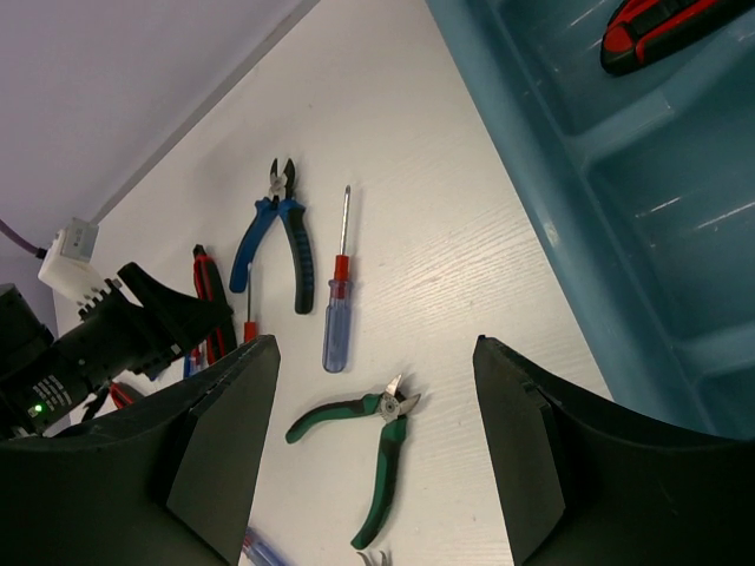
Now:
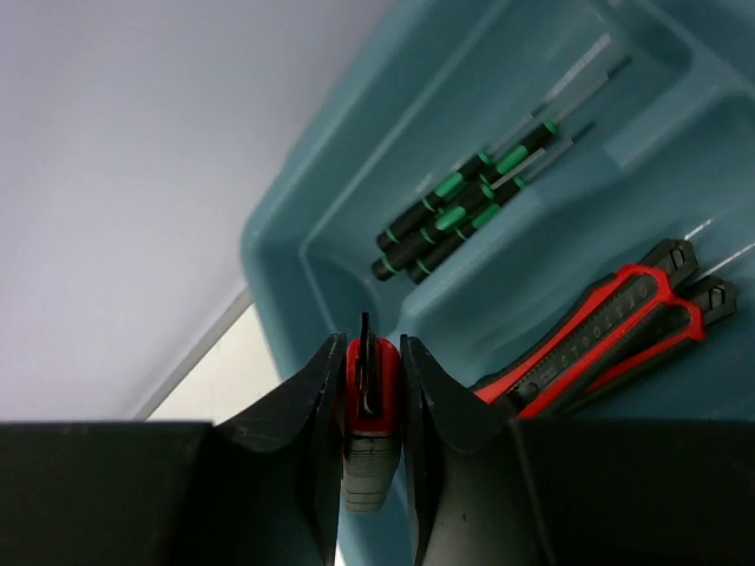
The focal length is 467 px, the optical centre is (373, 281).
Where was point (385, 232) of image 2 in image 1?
out of view
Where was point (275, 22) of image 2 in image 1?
out of view
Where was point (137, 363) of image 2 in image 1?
[153, 89]
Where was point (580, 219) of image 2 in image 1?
out of view
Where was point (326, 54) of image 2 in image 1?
out of view
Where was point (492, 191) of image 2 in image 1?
out of view
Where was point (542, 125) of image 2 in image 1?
out of view
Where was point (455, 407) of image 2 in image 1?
on the gripper
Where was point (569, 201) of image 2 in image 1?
out of view
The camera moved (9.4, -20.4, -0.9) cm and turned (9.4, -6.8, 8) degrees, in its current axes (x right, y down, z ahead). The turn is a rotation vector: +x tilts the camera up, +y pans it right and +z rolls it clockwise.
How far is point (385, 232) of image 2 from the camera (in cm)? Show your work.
In image 1: out of view, so can't triangulate
Estimated depth: about 33.6 cm
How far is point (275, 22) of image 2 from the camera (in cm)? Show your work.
In image 1: out of view, so can't triangulate
Estimated depth: about 28.0 cm
